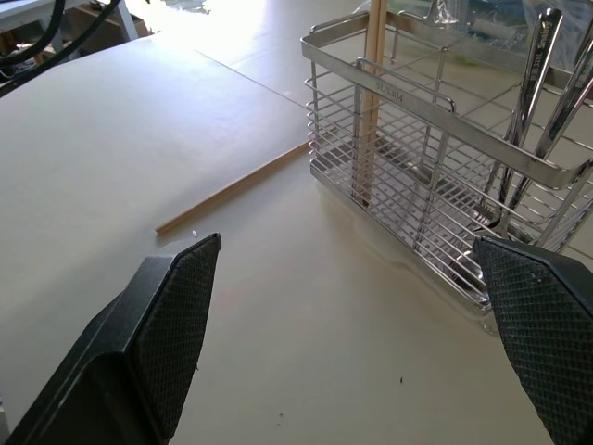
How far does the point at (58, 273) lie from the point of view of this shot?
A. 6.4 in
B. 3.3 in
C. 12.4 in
C. 12.4 in
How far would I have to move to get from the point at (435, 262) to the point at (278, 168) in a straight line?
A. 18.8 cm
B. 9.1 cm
A. 18.8 cm
